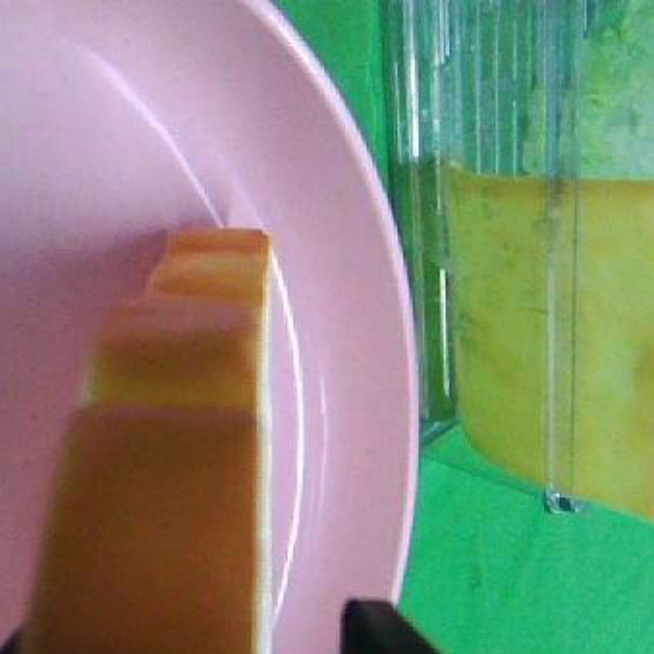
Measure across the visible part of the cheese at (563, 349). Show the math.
True size ≈ 7.3 cm
Opposite edges: (557, 486), (570, 193)
Size in the image = sqrt((570 - 557)^2 + (486 - 193)^2) = 293 px
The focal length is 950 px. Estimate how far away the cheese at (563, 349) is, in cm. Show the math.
Distance from the camera = focal length * true size / size in the image = 950 * 7.3 / 293 = 23.7 cm
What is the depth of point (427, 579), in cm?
29.6
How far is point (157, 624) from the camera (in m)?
0.07
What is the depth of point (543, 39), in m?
0.28
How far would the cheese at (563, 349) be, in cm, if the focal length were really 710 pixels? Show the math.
Distance from the camera = focal length * true size / size in the image = 710 * 7.3 / 293 = 17.7 cm
